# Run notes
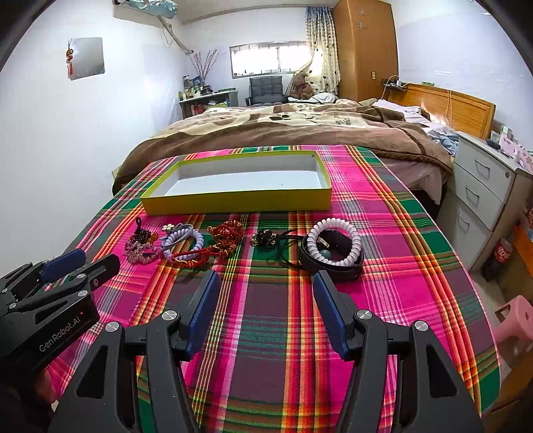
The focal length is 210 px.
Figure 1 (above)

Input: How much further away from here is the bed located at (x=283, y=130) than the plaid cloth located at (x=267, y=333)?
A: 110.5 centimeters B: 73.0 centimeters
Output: B
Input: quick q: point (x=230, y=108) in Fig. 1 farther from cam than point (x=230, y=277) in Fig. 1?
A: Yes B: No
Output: A
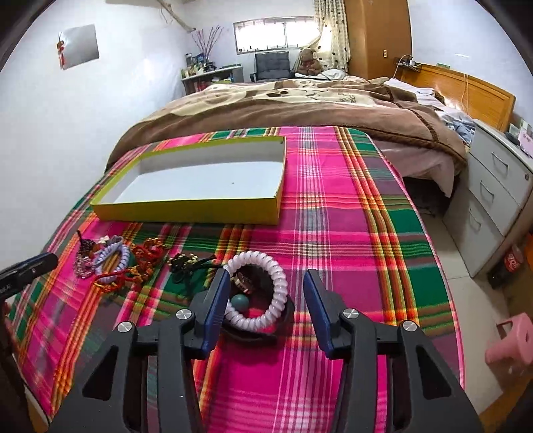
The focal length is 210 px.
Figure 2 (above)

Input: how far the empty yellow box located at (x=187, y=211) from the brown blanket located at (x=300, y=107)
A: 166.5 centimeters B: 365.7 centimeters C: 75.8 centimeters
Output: C
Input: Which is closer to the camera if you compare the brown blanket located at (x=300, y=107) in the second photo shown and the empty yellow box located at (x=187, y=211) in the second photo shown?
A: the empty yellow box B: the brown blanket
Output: A
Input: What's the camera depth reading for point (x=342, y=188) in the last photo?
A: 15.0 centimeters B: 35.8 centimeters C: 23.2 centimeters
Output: C
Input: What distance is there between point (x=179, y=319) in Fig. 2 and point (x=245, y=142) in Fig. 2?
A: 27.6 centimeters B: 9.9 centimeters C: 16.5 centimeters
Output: A
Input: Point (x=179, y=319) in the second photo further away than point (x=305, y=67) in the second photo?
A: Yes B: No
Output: B
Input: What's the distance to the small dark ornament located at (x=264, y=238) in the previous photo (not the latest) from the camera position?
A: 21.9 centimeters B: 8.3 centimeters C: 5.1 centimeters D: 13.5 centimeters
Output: A
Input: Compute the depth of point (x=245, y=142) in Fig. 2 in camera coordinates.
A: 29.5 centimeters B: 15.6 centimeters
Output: A
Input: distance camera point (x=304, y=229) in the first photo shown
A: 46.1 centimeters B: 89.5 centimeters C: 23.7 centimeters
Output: C
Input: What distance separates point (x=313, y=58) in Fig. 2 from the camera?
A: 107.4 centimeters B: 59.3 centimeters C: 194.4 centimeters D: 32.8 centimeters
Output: C
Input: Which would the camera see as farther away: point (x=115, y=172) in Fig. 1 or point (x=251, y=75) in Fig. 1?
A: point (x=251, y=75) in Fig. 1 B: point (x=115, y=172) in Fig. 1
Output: A
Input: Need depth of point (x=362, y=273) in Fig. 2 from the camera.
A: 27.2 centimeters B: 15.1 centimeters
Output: B
